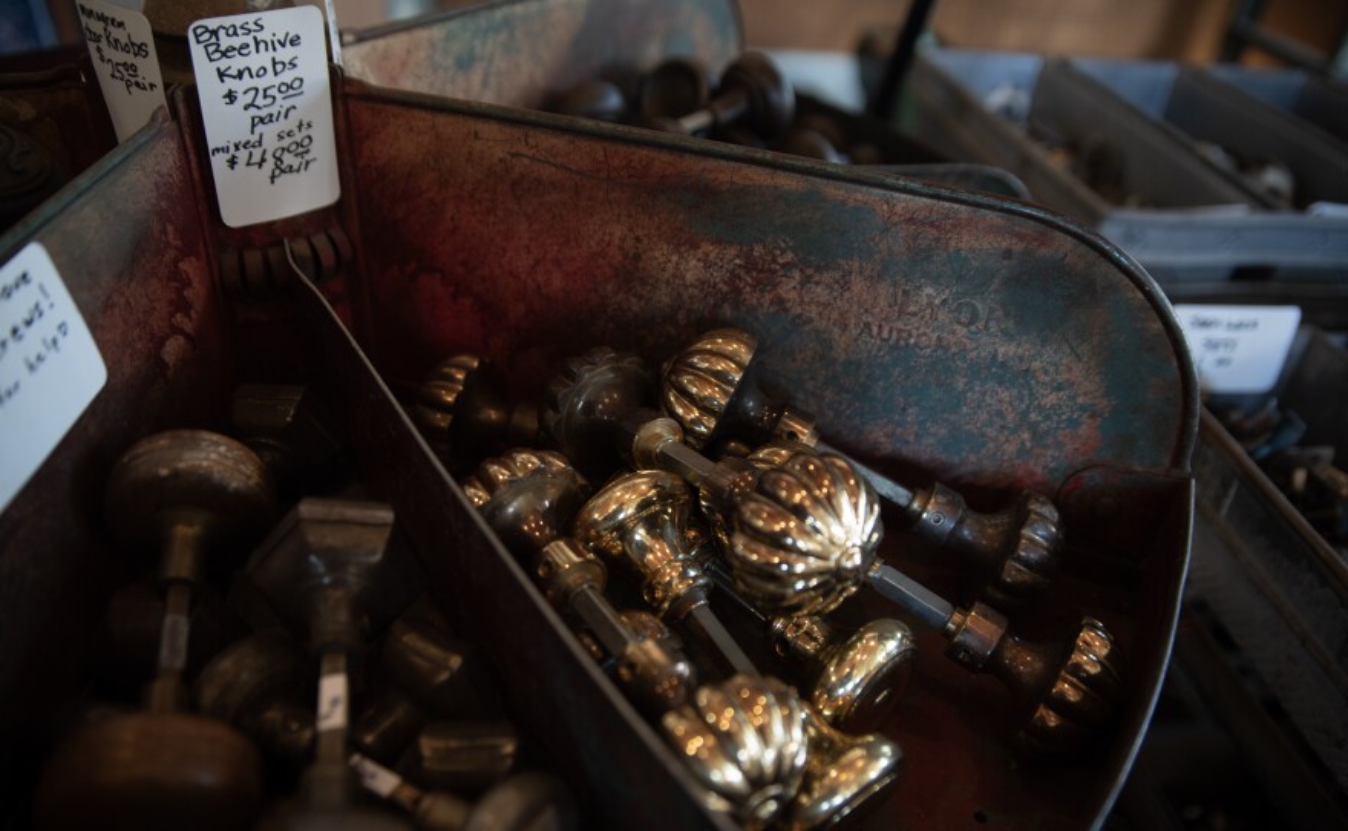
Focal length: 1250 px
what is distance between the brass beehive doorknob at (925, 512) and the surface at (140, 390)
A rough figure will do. 285 mm.
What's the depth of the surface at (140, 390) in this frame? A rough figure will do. 439 mm.
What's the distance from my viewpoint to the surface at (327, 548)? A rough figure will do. 396 mm.
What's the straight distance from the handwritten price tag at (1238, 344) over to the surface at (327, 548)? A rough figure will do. 482 mm.
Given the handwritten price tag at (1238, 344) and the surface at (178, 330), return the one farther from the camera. The handwritten price tag at (1238, 344).
